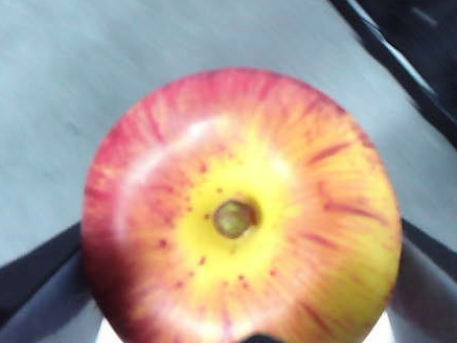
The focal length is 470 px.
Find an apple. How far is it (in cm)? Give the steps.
Position in the image: (242, 219)
Opposite edges: (81, 222), (399, 219)
Size in pixels = sqrt((399 - 81)^2 + (222 - 219)^2) = 318 px
Physical size ≈ 6.6 cm
Distance = focal length * physical size / size in pixels = 470 * 6.6 / 318 = 9.8 cm
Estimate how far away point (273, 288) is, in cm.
8.8
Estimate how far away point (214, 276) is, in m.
0.09
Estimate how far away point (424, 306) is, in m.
0.11
